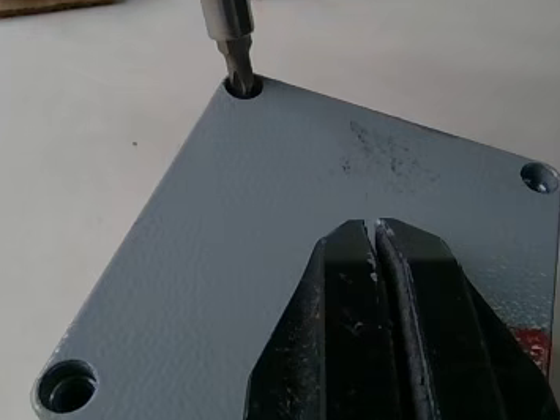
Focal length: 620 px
- depth reading for the point at column 98, row 368: 3.7 in.
- the point at column 5, row 57–the point at column 164, row 398 distance: 6.1 in.
- the point at column 125, row 111 distance to camera: 7.7 in.
